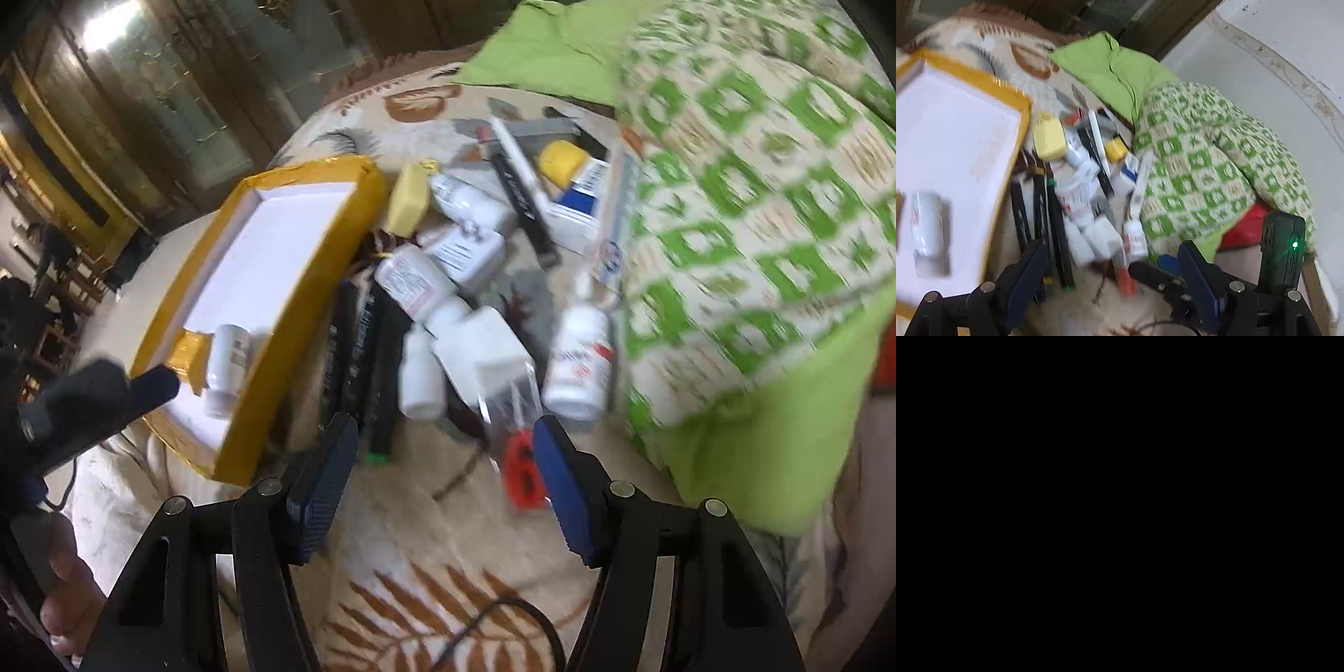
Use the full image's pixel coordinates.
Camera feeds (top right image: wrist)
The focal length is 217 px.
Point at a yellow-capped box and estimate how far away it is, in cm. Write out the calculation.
Pixel: (1118, 154)
Endpoints: (1109, 140), (1121, 160)
Size in pixels = √((1121 - 1109)² + (160 - 140)²) = 23 px
Actual size ≈ 4.3 cm
Distance = focal length × actual size / size in pixels = 217 × 4.3 / 23 = 40.6 cm
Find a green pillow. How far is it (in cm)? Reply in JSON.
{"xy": [1121, 73], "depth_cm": 57.0}
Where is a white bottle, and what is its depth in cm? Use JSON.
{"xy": [928, 228], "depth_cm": 13.5}
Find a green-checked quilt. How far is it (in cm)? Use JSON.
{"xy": [1213, 172], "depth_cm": 37.1}
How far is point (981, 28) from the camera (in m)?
0.365
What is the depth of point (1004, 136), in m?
0.279
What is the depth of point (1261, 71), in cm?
69.4
